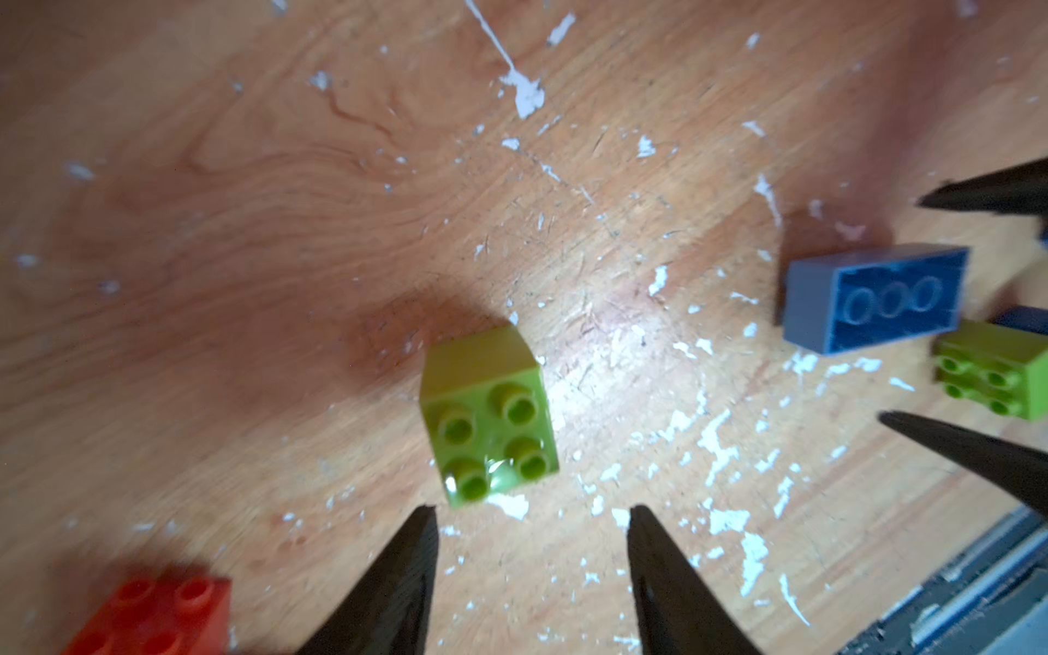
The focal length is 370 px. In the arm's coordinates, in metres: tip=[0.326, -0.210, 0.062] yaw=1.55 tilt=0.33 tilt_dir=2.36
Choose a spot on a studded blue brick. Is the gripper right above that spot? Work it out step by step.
Studded blue brick: pixel (879, 296)
Spot straight below the gripper: (501, 429)
Gap right in the picture ~ 0.141 m
Gap up in the picture ~ 0.046 m
Picture right, in the arm's axes = (cos(yaw), sin(yaw)) = (cos(1.55), sin(1.55)) = (0.021, 1.000)
Picture up, in the arm's axes = (-sin(yaw), cos(yaw)) = (-1.000, 0.021)
Move = gap right * picture right + gap up * picture up = 0.141 * (0.021, 1.000) + 0.046 * (-1.000, 0.021) = (-0.043, 0.142) m
New position = tip + move = (0.326, -0.210) + (-0.043, 0.142) = (0.283, -0.068) m
Distance to move = sqrt((-0.043)**2 + 0.142**2) = 0.148 m
Lined up (within 0.02 m)? 0.148 >= 0.02, so no
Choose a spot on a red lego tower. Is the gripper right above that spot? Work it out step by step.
Red lego tower: pixel (161, 617)
Spot straight below the gripper: (501, 429)
Gap right in the picture ~ -0.109 m
Gap up in the picture ~ -0.039 m
Picture right, in the arm's axes = (cos(yaw), sin(yaw)) = (cos(1.55), sin(1.55)) = (0.021, 1.000)
Picture up, in the arm's axes = (-sin(yaw), cos(yaw)) = (-1.000, 0.021)
Move = gap right * picture right + gap up * picture up = -0.109 * (0.021, 1.000) + (-0.039) * (-1.000, 0.021) = (0.037, -0.110) m
New position = tip + move = (0.326, -0.210) + (0.037, -0.110) = (0.363, -0.320) m
Distance to move = sqrt(0.037**2 + (-0.110)**2) = 0.116 m
Lined up (within 0.02 m)? 0.116 >= 0.02, so no
